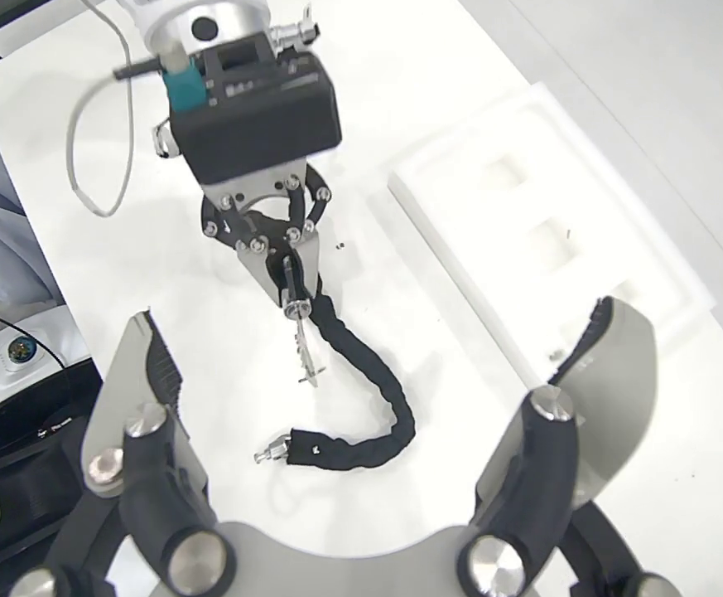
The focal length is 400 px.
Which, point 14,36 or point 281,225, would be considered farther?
point 14,36

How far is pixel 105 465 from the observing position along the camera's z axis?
0.268 feet

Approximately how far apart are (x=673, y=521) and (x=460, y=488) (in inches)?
9.21

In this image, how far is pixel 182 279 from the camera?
17.18 inches

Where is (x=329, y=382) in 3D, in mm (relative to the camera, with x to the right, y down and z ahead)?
(-36, 89, 419)

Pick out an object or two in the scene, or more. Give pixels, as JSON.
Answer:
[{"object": "key", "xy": [307, 356]}]

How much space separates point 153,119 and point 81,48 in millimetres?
154

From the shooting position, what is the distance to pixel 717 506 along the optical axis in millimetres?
396

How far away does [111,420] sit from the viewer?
0.295ft

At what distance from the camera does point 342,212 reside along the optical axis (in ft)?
1.487

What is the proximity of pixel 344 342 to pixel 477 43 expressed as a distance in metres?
0.412

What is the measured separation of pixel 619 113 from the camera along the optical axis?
1.160 metres

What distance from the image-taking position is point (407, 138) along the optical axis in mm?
468

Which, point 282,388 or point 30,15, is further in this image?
point 30,15

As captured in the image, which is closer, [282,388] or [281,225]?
[281,225]

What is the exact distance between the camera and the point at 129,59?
1.571ft

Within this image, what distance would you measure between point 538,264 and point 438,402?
179 millimetres

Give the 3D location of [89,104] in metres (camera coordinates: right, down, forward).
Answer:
(-0.337, -0.239, 0.472)
